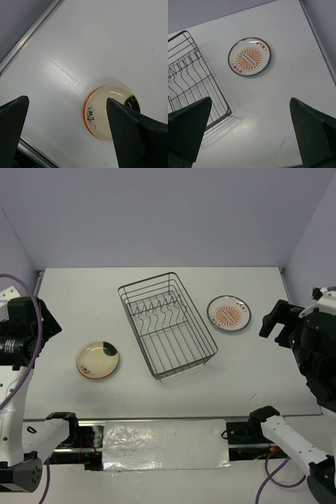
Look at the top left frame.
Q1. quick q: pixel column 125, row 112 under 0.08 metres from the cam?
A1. No

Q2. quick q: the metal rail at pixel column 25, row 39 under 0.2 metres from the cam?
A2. No

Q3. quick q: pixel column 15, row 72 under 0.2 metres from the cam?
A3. No

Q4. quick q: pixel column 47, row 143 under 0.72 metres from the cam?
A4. Yes

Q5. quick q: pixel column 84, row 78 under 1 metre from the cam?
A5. Yes

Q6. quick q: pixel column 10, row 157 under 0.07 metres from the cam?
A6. No

